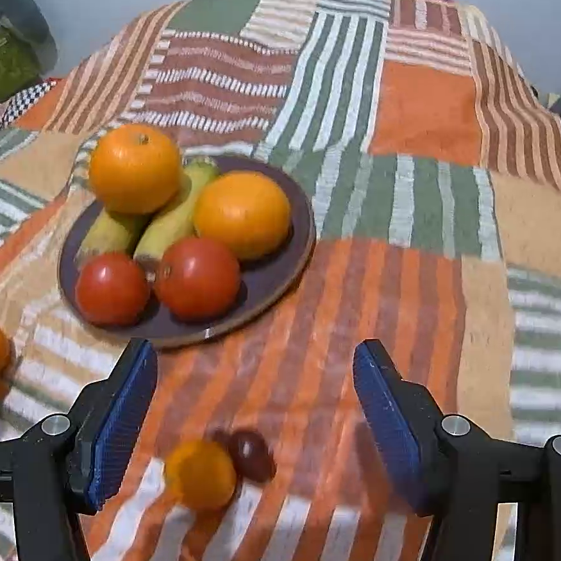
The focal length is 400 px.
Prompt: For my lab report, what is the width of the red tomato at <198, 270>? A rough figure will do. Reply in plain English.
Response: The red tomato at <198, 270> has a width of 2 inches.

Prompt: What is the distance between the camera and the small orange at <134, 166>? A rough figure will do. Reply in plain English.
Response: The camera depth at the small orange at <134, 166> is 10 inches.

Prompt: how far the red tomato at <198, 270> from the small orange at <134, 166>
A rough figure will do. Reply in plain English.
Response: The distance of the red tomato at <198, 270> from the small orange at <134, 166> is about 3 inches.

